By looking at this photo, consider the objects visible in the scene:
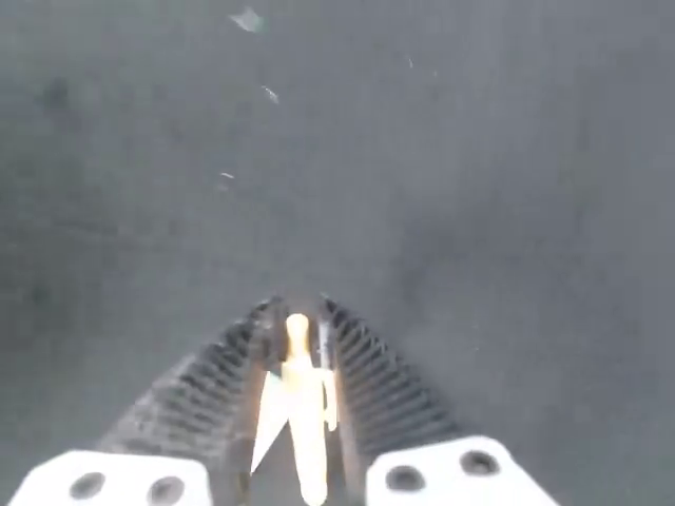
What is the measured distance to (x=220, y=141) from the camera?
203 mm

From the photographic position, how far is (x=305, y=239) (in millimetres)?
211

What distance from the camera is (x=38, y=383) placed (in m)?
0.204

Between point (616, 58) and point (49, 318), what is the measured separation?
272 millimetres

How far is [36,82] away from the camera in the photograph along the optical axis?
194 mm

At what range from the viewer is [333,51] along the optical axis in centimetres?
20.4

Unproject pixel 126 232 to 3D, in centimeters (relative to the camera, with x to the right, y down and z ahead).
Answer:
(-8.6, -0.6, 20.2)

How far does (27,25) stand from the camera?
192 mm

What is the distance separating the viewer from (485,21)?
0.684ft

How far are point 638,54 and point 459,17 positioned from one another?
0.085m

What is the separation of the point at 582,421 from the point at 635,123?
142 mm

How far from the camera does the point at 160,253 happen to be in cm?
20.4

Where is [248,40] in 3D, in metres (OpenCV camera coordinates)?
(-0.035, -0.086, 0.200)

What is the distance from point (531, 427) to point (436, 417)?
169 mm

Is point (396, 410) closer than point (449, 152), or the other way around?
point (396, 410)

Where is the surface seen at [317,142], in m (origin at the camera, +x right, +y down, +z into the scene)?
(-0.006, -0.045, 0.207)

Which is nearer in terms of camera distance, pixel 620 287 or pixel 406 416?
pixel 406 416

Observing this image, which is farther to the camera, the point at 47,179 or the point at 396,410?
the point at 47,179

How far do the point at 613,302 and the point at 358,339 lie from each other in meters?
0.171

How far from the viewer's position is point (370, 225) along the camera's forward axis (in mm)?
213

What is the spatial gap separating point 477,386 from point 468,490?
162mm
